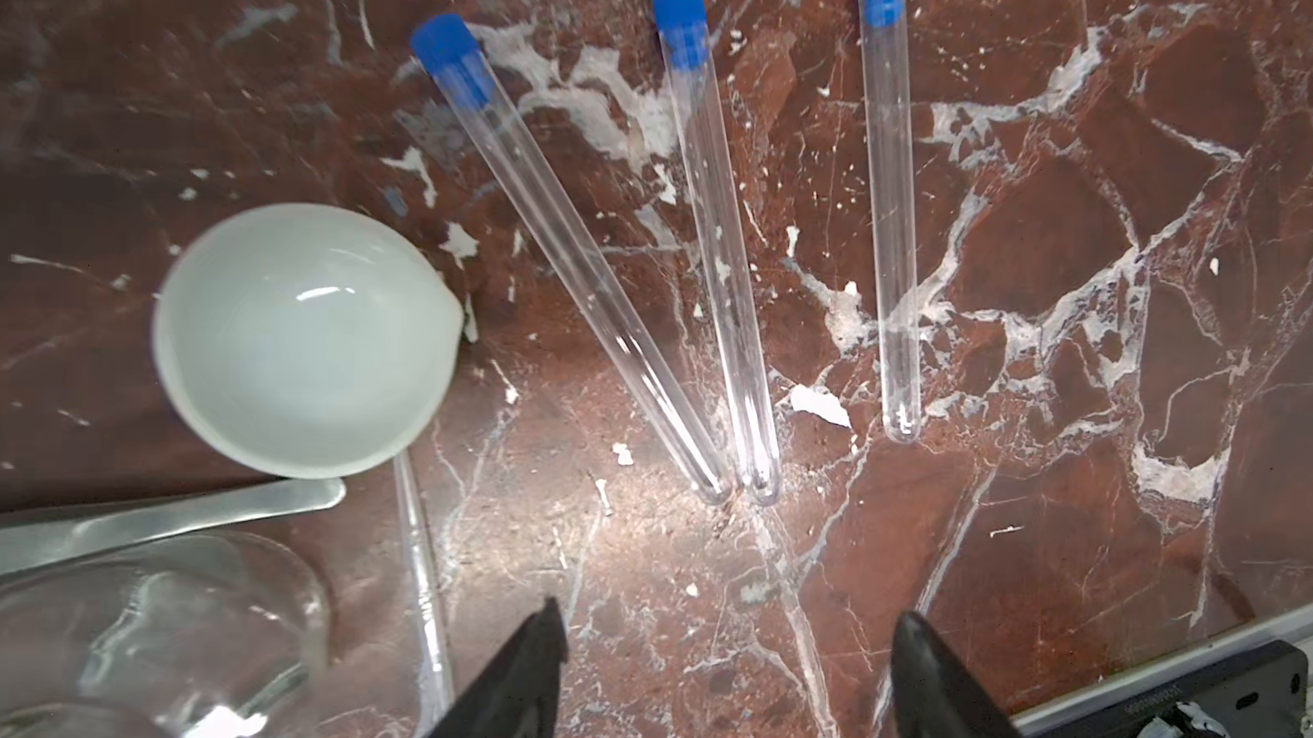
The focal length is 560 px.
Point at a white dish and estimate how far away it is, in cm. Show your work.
Position in the image: (308, 315)
Endpoints: (266, 471), (341, 208)
Apparent size = √((341 − 266)² + (471 − 208)²) = 273 px
Physical size ≈ 6.6 cm
Depth = focal length × physical size ÷ apparent size = 560 × 6.6 ÷ 273 = 13.5 cm
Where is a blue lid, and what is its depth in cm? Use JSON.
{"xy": [441, 42], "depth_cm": 15.4}
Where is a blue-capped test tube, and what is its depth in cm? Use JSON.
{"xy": [680, 0], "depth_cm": 16.7}
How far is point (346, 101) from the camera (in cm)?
15.8
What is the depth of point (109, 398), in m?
0.152
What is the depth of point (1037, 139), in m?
0.223
